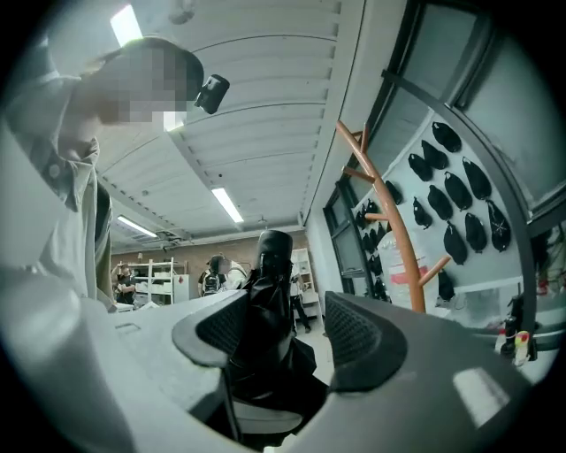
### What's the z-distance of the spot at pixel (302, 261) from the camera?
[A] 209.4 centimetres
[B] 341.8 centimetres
B

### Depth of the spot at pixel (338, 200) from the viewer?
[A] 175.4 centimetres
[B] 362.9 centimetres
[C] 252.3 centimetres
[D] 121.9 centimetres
C

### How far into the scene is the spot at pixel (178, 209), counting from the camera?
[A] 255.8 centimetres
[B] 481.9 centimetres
A

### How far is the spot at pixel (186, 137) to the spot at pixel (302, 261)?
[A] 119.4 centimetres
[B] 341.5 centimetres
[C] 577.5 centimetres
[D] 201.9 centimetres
B

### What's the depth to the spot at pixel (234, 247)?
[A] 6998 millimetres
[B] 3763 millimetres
B

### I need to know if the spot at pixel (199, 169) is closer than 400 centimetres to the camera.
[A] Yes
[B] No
A

